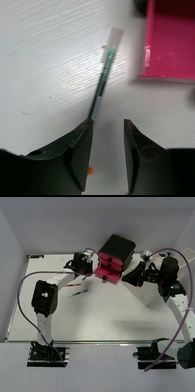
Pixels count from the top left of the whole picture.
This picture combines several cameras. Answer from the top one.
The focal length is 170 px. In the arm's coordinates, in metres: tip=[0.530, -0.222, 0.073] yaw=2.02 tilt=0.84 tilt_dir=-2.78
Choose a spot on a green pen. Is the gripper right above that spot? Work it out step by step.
Green pen: at (104, 78)
Where the gripper would land: (105, 115)
Offset right in the image ~ 0.000 m
Offset up in the image ~ 0.046 m
Image right, in the arm's axes = (cos(yaw), sin(yaw)) = (cos(2.02), sin(2.02)) = (-0.434, 0.901)
Image up, in the arm's axes = (-sin(yaw), cos(yaw)) = (-0.901, -0.434)
Move = offset right * image right + offset up * image up = 0.000 * (-0.434, 0.901) + 0.046 * (-0.901, -0.434) = (-0.041, -0.020) m
Target = tip + move = (0.530, -0.222) + (-0.041, -0.020) = (0.489, -0.242) m
Distance to move = sqrt((-0.041)**2 + (-0.020)**2) = 0.046 m
Lined up (within 0.02 m)? 0.046 >= 0.02, so no
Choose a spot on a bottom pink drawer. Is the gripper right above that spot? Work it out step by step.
Bottom pink drawer: at (193, 42)
Where the gripper would land: (105, 115)
Offset right in the image ~ 0.105 m
Offset up in the image ~ 0.087 m
Image right, in the arm's axes = (cos(yaw), sin(yaw)) = (cos(2.02), sin(2.02)) = (-0.434, 0.901)
Image up, in the arm's axes = (-sin(yaw), cos(yaw)) = (-0.901, -0.434)
Move = offset right * image right + offset up * image up = 0.105 * (-0.434, 0.901) + 0.087 * (-0.901, -0.434) = (-0.124, 0.057) m
Target = tip + move = (0.530, -0.222) + (-0.124, 0.057) = (0.406, -0.165) m
Distance to move = sqrt((-0.124)**2 + 0.057**2) = 0.136 m
Lined up (within 0.02 m)? 0.136 >= 0.02, so no
